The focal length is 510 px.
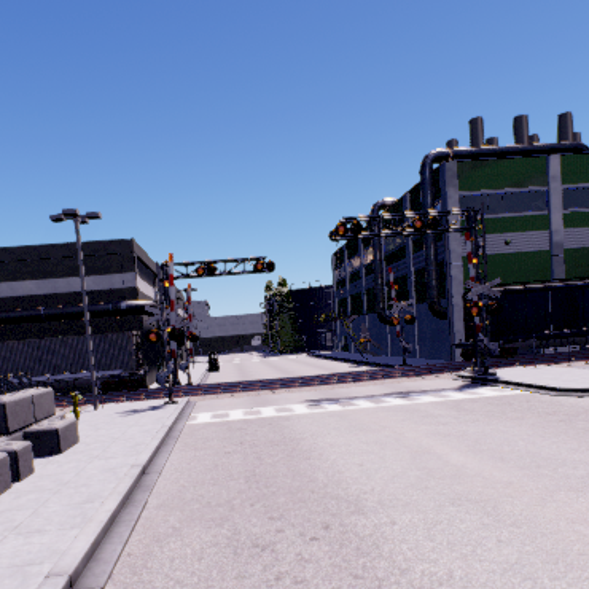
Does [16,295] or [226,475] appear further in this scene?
[16,295]

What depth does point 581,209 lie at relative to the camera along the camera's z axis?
42.1 m

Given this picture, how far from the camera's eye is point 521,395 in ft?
69.3

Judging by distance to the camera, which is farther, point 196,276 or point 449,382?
point 196,276

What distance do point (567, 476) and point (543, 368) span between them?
21.0m

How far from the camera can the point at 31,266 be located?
3620 centimetres

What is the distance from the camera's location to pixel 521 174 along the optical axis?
137 feet

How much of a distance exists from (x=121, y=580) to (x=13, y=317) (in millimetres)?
32795

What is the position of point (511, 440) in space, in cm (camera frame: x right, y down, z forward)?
(567, 389, 1328)

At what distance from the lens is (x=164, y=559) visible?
22.8ft

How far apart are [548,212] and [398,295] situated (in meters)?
15.0

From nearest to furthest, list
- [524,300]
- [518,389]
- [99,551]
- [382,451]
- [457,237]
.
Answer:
[99,551] → [382,451] → [518,389] → [524,300] → [457,237]

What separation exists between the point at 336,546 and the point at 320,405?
15561 millimetres

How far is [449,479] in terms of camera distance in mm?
10103

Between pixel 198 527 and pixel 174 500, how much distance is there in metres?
1.81

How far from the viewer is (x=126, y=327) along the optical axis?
36.7 metres

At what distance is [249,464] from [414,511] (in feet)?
17.3

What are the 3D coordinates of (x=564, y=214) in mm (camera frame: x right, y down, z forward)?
(20457, -5662, 41855)

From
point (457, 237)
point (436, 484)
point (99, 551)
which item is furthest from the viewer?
point (457, 237)

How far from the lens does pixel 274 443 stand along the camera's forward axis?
14885 millimetres

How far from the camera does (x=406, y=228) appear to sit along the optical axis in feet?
98.4

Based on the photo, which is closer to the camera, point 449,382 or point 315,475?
point 315,475

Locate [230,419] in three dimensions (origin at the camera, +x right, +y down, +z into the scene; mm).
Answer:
(-2658, 5211, 20257)
